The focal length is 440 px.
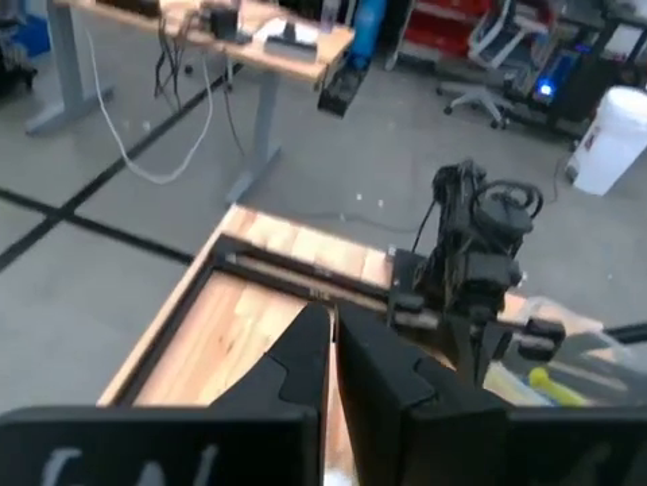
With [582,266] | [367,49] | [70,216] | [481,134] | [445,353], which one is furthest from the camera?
[367,49]

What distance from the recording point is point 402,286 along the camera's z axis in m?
0.779

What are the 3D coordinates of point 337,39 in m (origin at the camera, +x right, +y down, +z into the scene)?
(0.063, -0.954, 2.062)

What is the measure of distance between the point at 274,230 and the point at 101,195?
5.313 feet

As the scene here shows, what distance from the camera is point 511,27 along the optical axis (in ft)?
11.922

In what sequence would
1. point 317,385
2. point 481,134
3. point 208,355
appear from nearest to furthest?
point 317,385 < point 208,355 < point 481,134

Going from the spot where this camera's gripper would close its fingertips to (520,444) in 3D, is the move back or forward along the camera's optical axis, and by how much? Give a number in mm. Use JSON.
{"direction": "back", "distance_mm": 74}

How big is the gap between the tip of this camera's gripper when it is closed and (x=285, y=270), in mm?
672

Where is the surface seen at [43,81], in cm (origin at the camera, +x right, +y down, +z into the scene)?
(-188.6, -108.8, 280.4)

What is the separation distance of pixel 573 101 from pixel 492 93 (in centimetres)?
64.8

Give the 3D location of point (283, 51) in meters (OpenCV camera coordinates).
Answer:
(-0.165, -0.779, 1.777)

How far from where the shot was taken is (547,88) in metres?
3.880

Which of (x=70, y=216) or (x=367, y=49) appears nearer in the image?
(x=70, y=216)

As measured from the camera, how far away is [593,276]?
2.594 m

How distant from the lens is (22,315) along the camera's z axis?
4.970 ft

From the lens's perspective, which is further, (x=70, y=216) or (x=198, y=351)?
(x=70, y=216)

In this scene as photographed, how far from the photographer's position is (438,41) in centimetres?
424.1

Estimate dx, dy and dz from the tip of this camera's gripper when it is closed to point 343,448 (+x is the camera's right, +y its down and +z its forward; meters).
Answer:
(0.022, 0.245, 0.452)

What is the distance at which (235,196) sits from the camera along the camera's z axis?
2.250 metres

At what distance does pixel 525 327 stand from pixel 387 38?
451.2cm

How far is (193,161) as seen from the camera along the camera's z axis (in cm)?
249.2

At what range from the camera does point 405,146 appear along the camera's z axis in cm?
326.1

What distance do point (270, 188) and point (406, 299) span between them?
203.7 centimetres

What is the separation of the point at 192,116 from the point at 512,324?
278.4 centimetres

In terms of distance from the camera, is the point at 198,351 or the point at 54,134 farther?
the point at 54,134

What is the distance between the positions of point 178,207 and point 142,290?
577mm

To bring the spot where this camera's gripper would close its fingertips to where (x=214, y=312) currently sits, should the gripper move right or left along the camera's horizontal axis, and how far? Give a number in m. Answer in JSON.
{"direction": "left", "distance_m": 0.175}
